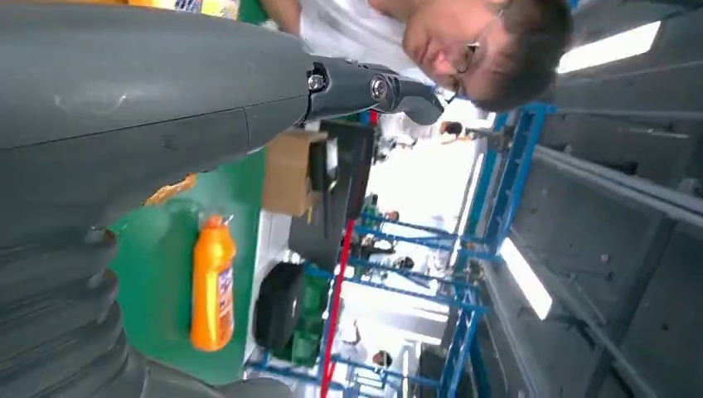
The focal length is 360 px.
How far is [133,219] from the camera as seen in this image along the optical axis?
20.13 inches

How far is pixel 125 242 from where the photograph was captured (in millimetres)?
502

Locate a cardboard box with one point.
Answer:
(290,169)
